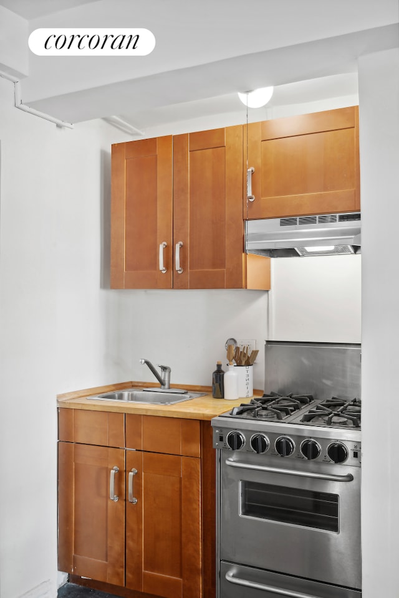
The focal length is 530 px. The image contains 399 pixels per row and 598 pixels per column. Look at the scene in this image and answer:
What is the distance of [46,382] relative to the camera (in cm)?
267

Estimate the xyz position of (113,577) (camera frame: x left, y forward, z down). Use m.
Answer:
(0.43, 2.62, 1.38)

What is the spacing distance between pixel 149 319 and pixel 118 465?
102 cm

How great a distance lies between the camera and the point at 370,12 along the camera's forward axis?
5.85ft

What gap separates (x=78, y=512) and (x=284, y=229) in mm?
1775

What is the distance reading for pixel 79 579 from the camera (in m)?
2.79

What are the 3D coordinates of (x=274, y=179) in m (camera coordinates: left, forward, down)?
(-0.36, 2.58, -0.58)

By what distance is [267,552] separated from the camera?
224 cm

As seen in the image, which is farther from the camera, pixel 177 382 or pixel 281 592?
pixel 177 382

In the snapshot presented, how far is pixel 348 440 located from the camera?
82.3 inches

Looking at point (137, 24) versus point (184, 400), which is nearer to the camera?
point (137, 24)

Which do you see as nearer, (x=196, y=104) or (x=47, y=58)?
(x=47, y=58)

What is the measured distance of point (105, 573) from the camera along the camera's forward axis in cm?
264

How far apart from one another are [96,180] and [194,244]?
83 cm

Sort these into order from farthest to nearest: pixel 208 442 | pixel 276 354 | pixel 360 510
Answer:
pixel 276 354 → pixel 208 442 → pixel 360 510

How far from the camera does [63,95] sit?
7.72 ft

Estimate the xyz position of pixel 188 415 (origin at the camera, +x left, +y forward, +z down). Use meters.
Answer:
(0.05, 2.46, 0.54)

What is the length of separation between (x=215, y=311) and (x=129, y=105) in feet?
4.18

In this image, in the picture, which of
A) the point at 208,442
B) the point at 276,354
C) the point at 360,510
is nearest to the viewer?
the point at 360,510

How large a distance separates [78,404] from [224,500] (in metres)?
0.90

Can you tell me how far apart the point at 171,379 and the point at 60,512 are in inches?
38.6

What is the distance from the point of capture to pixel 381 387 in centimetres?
189

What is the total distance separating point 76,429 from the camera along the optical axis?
275 centimetres
